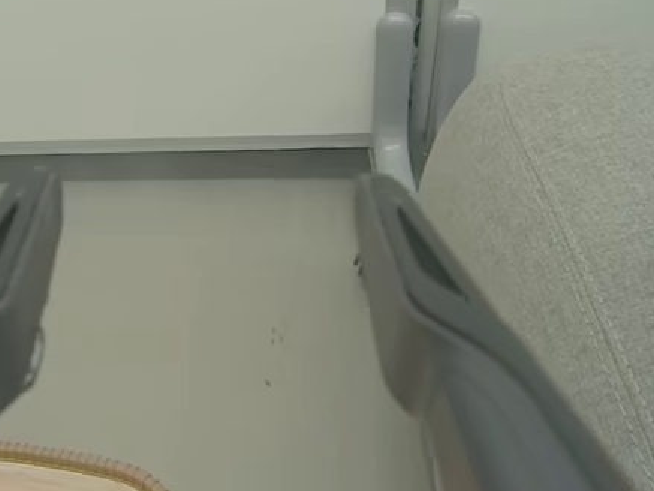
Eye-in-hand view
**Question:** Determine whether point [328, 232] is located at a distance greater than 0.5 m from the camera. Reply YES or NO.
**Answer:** YES

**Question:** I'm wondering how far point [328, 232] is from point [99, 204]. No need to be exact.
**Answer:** ~0.29 m

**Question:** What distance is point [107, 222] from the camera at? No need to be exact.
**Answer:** ~0.88 m

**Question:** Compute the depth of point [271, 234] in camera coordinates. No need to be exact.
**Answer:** ~0.88 m

